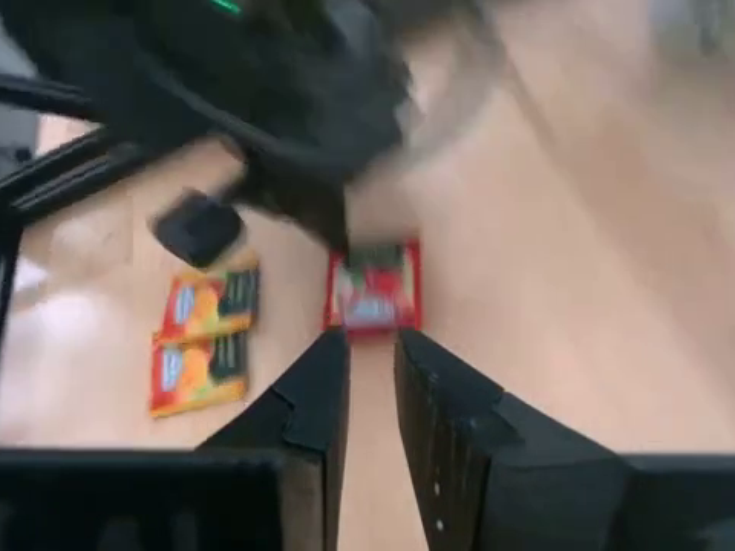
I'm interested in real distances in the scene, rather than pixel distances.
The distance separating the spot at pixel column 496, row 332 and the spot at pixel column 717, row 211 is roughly 143 millimetres.
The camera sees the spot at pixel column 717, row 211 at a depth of 299 millimetres.
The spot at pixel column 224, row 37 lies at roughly 173 millimetres from the camera.
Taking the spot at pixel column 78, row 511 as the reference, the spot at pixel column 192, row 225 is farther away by 240 millimetres.
